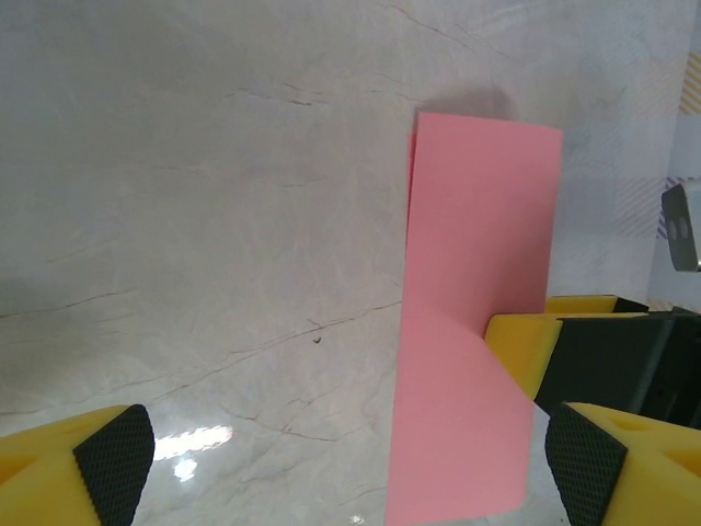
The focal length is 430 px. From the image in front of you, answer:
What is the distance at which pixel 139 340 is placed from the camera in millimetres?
117

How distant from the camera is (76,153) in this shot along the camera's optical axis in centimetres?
10.0

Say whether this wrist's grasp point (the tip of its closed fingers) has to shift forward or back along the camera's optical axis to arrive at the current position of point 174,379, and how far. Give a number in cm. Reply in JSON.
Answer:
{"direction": "forward", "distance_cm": 3.2}

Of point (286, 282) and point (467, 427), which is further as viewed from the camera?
point (467, 427)

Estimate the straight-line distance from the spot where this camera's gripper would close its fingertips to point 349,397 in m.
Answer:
0.089

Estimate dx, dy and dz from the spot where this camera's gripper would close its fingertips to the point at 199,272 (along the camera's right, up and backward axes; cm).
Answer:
(-4.3, 3.3, -3.3)

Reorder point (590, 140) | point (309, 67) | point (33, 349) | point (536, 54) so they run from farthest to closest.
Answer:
1. point (590, 140)
2. point (536, 54)
3. point (309, 67)
4. point (33, 349)

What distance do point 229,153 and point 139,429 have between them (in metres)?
0.078

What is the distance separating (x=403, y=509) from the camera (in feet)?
0.708

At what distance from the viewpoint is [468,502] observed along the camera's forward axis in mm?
235

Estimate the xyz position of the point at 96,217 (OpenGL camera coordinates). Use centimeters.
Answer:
(-6.1, 1.2, -10.5)

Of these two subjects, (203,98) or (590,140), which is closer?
(203,98)

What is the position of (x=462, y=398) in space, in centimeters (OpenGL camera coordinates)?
(6.1, -6.9, -22.0)

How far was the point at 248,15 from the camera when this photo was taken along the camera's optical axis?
126 millimetres

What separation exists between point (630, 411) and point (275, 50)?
17.9 centimetres

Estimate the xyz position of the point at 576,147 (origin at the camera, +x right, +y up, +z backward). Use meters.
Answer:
(0.176, 0.088, -0.322)

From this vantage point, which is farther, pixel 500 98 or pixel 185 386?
pixel 500 98

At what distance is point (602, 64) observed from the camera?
33.8cm

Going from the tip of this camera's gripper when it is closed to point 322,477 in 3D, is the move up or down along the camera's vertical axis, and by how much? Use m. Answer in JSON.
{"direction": "down", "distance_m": 0.052}

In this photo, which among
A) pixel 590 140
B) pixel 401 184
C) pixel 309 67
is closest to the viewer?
pixel 309 67

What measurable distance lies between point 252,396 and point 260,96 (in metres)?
0.097

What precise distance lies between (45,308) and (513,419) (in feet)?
0.744

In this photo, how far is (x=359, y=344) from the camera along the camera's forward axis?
18.0cm

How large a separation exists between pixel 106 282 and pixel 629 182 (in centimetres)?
48.8

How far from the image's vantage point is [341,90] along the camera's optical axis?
15.4 centimetres

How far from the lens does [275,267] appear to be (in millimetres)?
145

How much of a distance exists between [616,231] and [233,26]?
432 millimetres
